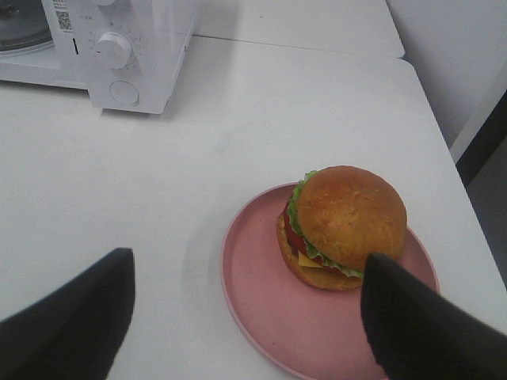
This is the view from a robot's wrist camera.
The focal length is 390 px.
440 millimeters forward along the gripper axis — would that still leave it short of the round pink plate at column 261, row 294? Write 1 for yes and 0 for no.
0
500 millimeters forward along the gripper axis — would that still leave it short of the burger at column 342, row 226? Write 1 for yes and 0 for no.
0
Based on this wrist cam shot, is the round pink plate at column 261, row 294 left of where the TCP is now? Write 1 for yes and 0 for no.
0
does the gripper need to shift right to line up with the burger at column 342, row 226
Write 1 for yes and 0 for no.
1
